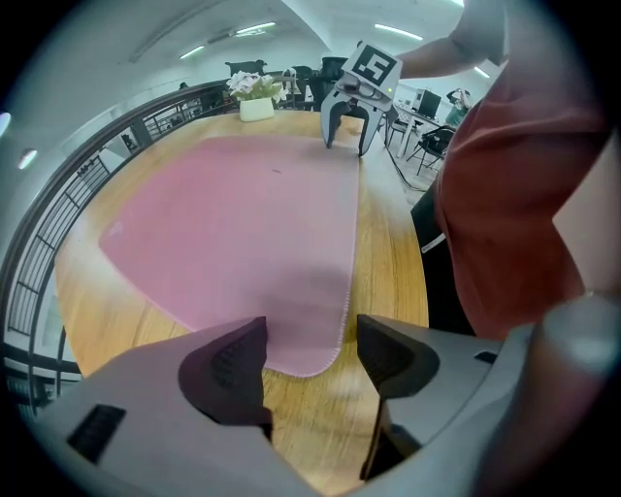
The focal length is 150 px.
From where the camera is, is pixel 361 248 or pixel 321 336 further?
pixel 361 248

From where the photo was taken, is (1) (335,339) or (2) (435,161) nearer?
(1) (335,339)

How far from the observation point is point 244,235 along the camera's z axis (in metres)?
0.144

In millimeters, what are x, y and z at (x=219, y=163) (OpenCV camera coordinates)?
(-170, -155, 229)

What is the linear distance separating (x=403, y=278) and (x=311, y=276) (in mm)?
93

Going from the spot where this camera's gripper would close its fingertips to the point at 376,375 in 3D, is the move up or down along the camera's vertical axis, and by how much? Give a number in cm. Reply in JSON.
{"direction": "down", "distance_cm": 1.9}

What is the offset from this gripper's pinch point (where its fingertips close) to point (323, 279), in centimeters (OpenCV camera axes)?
(0.4, -2.5, 1.5)

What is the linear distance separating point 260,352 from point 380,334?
70mm

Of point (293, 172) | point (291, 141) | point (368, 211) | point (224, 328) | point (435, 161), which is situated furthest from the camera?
point (435, 161)

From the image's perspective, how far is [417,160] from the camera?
2028 mm

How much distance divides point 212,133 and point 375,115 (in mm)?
503

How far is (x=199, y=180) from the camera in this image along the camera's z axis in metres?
0.200

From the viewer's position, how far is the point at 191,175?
211mm

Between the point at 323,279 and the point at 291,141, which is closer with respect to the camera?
the point at 323,279

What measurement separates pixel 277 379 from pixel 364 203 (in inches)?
8.21

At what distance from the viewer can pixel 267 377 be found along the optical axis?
84 millimetres

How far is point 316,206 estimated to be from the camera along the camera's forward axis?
6.79 inches

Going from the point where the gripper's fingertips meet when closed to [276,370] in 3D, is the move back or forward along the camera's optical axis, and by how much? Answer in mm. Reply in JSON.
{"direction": "back", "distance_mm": 24}

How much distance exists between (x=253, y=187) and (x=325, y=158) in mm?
144

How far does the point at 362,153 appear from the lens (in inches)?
9.78

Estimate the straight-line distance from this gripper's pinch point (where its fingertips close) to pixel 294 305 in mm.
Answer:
21

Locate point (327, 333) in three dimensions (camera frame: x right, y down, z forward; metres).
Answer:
(0.013, 0.067, 0.102)

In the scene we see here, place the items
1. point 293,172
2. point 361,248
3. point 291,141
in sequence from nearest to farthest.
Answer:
point 361,248 < point 293,172 < point 291,141

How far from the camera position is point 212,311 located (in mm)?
103

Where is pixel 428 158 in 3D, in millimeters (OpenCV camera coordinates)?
(2111, -1560, 1964)

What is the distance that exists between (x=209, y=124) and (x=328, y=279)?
2.689 ft

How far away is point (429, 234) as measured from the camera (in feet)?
0.833
